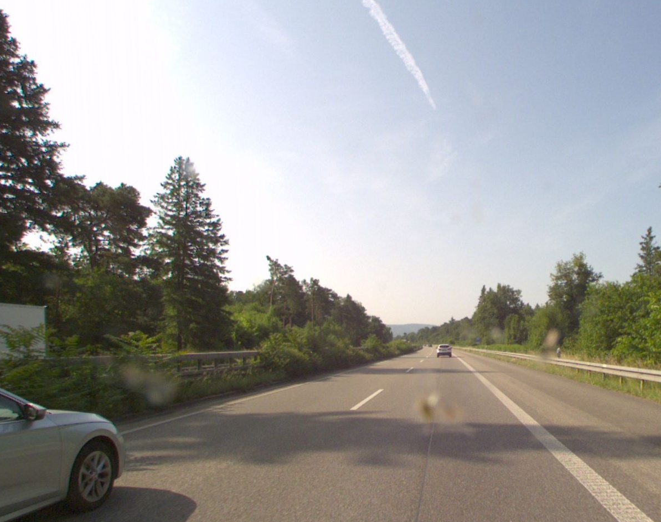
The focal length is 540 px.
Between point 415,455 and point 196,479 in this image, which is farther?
point 415,455

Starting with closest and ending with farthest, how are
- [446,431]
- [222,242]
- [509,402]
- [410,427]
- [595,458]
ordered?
[595,458] < [446,431] < [410,427] < [509,402] < [222,242]

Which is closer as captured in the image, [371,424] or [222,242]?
[371,424]

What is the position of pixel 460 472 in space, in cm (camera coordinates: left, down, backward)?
(-150, 242, -583)

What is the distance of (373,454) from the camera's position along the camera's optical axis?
7.19 m

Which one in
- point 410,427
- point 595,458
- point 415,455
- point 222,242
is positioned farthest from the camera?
point 222,242

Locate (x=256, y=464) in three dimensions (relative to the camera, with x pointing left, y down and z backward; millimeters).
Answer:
(927, 2577, -6917)

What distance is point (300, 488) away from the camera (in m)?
5.64

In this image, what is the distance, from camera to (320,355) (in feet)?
103

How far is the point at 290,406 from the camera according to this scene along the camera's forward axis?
1369cm

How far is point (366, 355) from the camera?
151ft

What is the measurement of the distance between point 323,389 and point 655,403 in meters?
10.9

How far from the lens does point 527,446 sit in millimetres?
7081

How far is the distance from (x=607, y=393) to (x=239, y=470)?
38.6 ft

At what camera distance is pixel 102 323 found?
5303 centimetres

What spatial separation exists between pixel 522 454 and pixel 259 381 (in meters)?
15.0

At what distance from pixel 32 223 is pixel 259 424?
1636 inches

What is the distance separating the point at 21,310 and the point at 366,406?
1453 cm

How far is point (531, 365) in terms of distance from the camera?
3195 cm

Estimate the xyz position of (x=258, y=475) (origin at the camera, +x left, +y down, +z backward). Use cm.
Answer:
(82, 247, -627)

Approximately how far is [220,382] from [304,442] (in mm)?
9765

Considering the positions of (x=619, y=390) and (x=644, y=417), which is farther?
(x=619, y=390)

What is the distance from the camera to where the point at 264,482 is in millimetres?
5924
